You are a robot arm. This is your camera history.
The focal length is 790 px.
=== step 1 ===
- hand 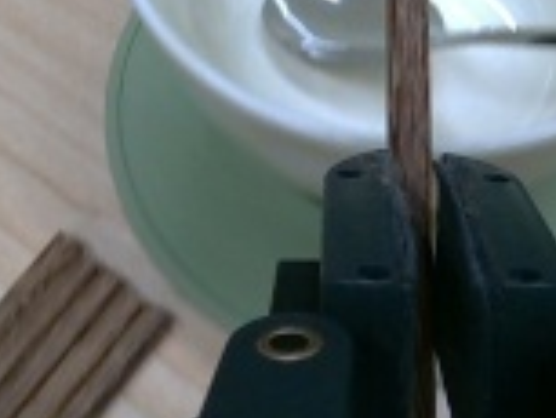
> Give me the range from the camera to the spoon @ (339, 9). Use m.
0.203 m.
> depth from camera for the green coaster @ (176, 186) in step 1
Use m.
0.203 m.
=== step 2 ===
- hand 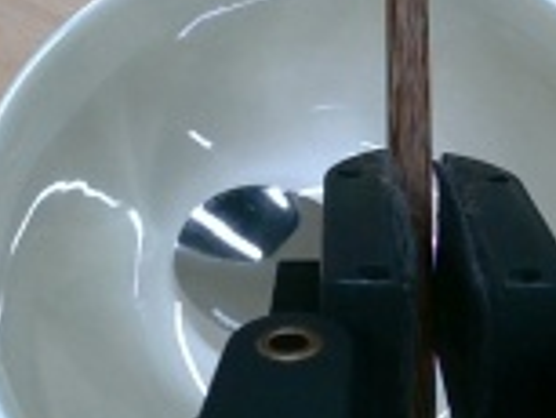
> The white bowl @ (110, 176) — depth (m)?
0.169 m.
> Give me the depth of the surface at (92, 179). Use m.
0.164 m.
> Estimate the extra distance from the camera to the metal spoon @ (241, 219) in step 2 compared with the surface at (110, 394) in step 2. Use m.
0.025 m.
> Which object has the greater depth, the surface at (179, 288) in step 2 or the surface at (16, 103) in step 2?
The surface at (179, 288) in step 2.
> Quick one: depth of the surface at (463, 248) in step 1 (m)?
0.085 m.
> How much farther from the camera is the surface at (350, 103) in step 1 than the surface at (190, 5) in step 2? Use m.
0.042 m.
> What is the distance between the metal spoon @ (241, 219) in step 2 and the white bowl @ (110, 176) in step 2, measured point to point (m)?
0.031 m.
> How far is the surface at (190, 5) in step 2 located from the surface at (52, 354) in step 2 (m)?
0.072 m.
